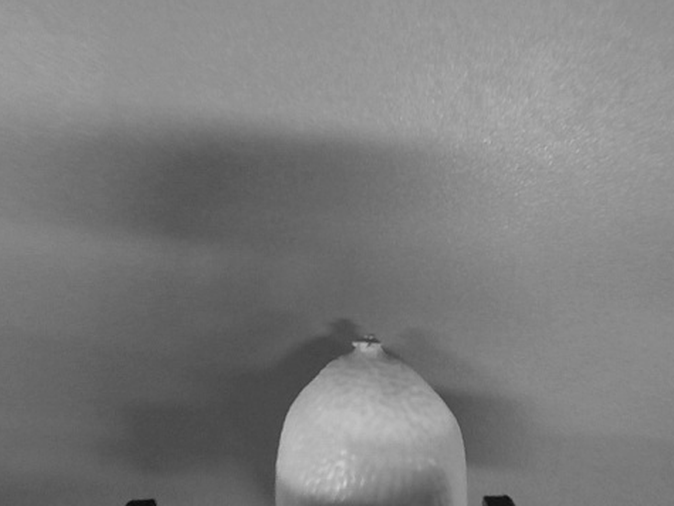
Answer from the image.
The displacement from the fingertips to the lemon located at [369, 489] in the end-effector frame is 1.4cm to the right, 1.3cm up and 1.9cm back.
